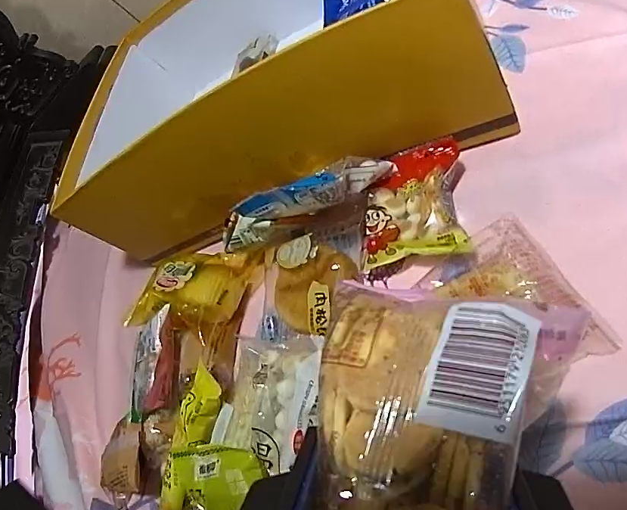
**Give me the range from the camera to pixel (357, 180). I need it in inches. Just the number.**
10.3

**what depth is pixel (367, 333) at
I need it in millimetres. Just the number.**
122

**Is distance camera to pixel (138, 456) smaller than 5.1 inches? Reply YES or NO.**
NO

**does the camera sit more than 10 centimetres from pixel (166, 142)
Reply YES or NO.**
YES

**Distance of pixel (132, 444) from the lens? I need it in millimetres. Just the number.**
305

